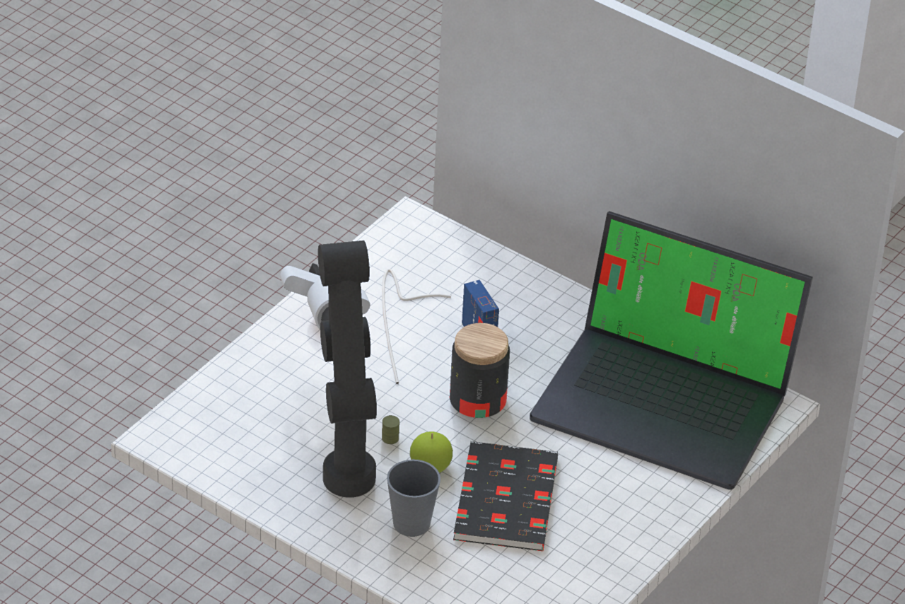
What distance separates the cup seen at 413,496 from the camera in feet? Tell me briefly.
It's about 15.0 ft away.
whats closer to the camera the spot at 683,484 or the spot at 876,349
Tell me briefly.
Closer: the spot at 683,484
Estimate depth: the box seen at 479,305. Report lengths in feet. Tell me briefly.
About 16.1 ft from the camera.
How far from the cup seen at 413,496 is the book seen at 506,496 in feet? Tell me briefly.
That's roughly 0.6 ft.
